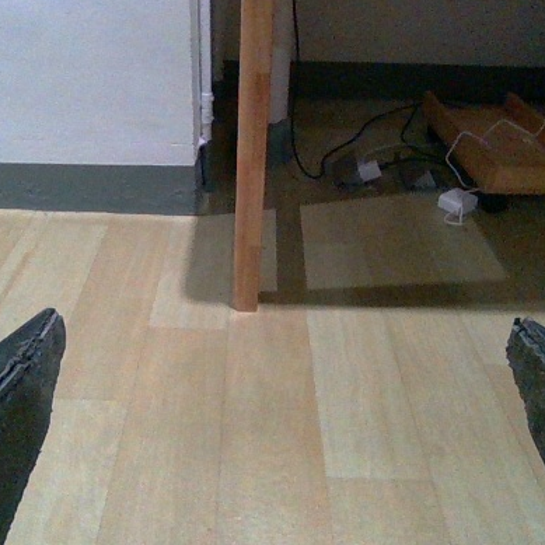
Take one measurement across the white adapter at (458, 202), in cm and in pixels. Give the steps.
Real size: about 7.2 cm
Endpoints: (440, 195), (474, 208)
Apparent size = sqrt((474 - 440)^2 + (208 - 195)^2) = 36 px
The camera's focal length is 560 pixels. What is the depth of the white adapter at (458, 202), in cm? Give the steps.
Distance from the camera = focal length * real size / apparent size = 560 * 7.2 / 36 = 112.0 cm
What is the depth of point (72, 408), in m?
0.73
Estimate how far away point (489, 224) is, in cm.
112.1
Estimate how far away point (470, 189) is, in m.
1.19
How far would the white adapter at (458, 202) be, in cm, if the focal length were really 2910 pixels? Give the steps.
Distance from the camera = focal length * real size / apparent size = 2910 * 7.2 / 36 = 582.0 cm
